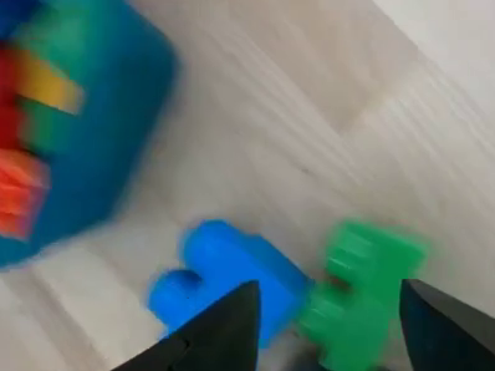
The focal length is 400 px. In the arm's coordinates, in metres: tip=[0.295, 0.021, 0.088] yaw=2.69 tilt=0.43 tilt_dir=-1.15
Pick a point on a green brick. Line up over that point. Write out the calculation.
Green brick: pixel (361, 299)
Going straight down, the gripper lands at: (364, 259)
Error right in the picture ≈ -0.001 m
Error up in the picture ≈ -0.017 m
Picture right, in the arm's axes = (cos(yaw), sin(yaw)) = (cos(2.69), sin(2.69)) = (-0.900, 0.436)
Picture up, in the arm's axes = (-sin(yaw), cos(yaw)) = (-0.436, -0.900)
Move = error right × picture right + error up × picture up = -0.001 × (-0.900, 0.436) + (-0.017) × (-0.436, -0.900) = (0.008, 0.015) m
Goal = tip + move = (0.295, 0.021) + (0.008, 0.015) = (0.303, 0.036) m
Length of the move = √(0.008² + 0.015²) = 0.017 m
Lined up before moving (within 0.02 m)? 0.017 < 0.02, so yes
